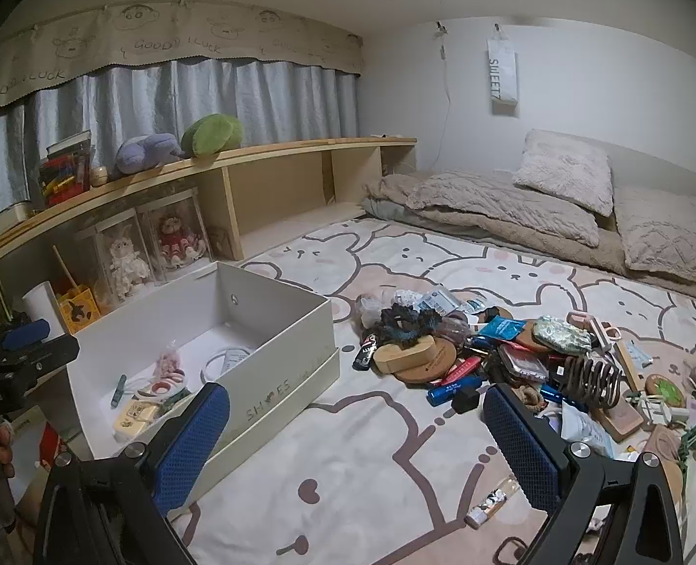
Next: the black scrunchie at (404,327) or the blue cylinder at (453,391), which is closer to the camera? blue cylinder
Next: the brown coil-shaped hair clip at (592,381) or the small tube at (489,500), which is closer to the camera? small tube
Next: the hanging wall bag at (502,79) or the spot at (395,339), which is closer to the camera? spot at (395,339)
Next: the spot at (210,394) or the spot at (404,208), which is closer to the camera? spot at (210,394)
